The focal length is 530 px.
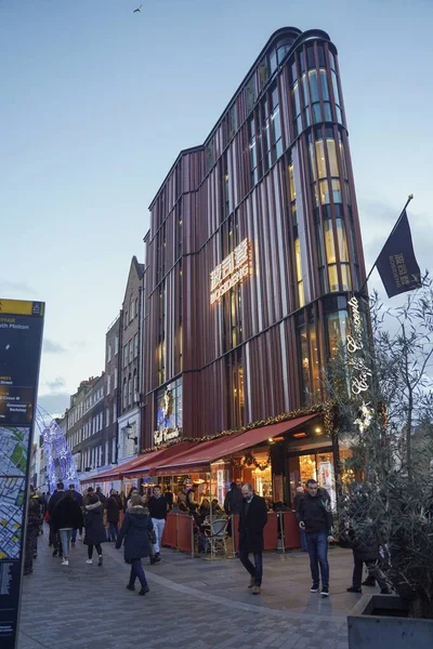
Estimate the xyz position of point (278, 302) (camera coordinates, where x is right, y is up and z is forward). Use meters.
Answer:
(2.42, 0.86, 20.77)

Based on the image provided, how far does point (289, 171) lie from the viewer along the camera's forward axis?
21641mm

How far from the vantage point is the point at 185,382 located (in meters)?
28.2

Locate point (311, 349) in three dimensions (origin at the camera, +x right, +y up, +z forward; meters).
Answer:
(3.26, -0.88, 18.41)

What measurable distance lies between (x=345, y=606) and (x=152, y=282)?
3078cm

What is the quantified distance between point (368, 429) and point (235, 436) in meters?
17.4

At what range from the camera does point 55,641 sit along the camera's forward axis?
6129mm

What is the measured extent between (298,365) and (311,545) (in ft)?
34.8

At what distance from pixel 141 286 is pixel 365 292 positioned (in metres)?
25.0

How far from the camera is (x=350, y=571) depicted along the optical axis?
35.1 ft

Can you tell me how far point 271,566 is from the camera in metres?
11.7

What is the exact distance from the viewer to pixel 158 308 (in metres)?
34.7

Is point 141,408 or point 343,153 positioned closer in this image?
point 343,153

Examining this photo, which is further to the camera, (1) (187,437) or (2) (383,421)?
(1) (187,437)

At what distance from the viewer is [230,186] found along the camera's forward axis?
1066 inches

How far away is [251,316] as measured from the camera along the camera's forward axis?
75.0 feet

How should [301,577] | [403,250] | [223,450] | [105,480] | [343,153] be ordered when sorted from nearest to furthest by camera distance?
[301,577]
[403,250]
[223,450]
[343,153]
[105,480]

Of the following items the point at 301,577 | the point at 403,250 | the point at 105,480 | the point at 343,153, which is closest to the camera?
the point at 301,577

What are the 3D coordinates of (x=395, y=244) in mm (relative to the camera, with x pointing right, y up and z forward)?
(4291, 1906, 12789)

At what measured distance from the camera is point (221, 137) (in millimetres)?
29328

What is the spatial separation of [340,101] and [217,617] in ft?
65.4

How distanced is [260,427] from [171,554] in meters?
6.64

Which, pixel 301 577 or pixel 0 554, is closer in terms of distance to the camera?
pixel 0 554
